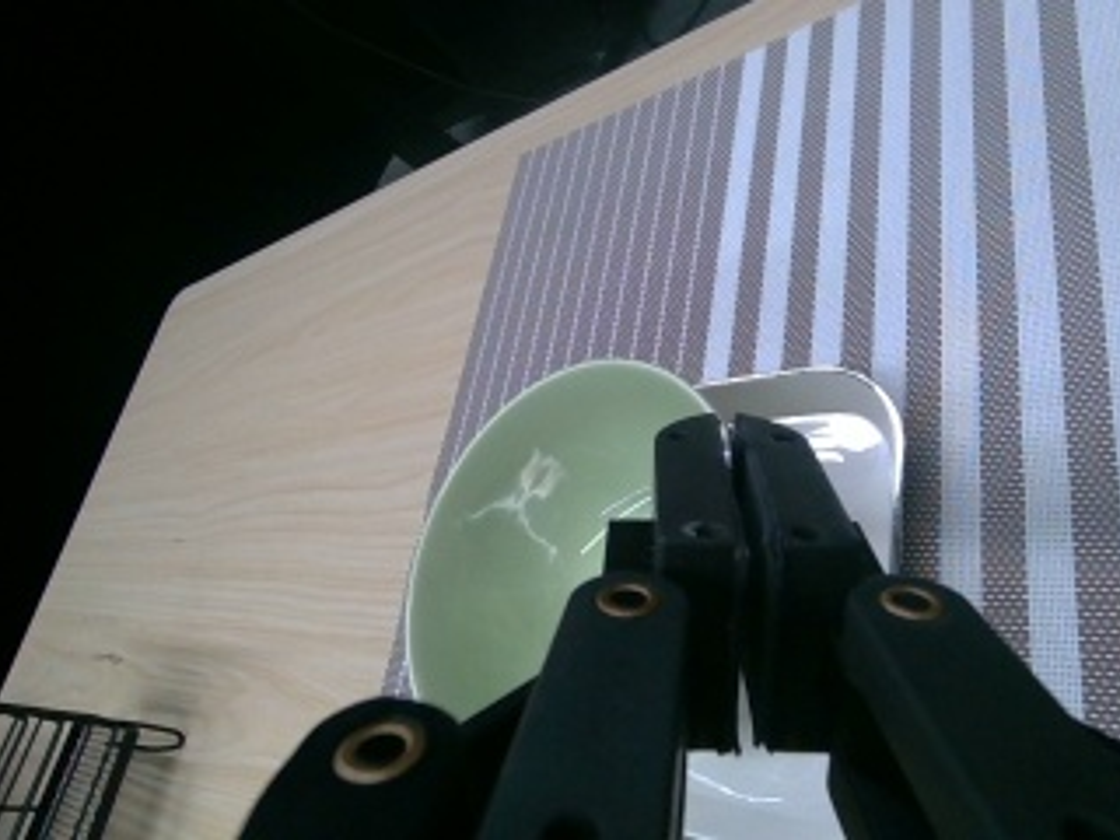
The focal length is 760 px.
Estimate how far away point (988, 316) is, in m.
0.238
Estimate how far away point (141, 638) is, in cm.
50.1
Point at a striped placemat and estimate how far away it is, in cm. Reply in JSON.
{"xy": [873, 204], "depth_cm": 28.2}
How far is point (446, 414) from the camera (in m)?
0.392
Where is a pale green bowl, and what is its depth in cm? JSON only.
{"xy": [551, 477], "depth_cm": 25.9}
